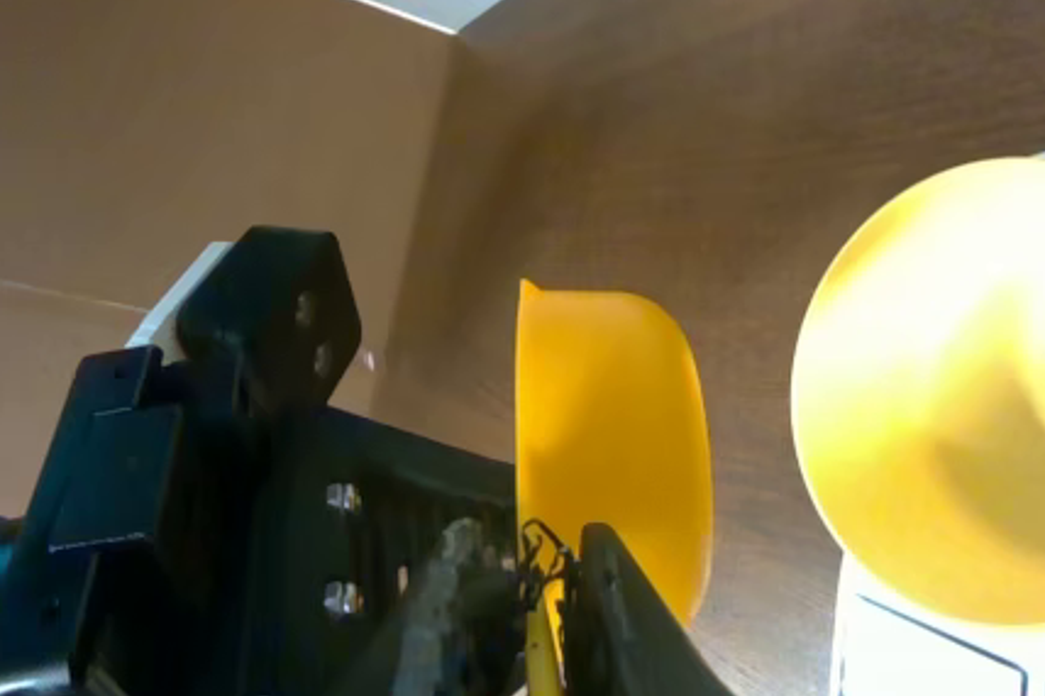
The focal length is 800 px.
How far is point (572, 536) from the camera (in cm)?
10.9
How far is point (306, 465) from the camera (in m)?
0.154
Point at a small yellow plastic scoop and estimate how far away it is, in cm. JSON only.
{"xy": [611, 421], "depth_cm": 11.7}
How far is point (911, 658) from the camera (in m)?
0.267
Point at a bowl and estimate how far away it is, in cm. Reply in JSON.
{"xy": [1019, 384], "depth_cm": 23.6}
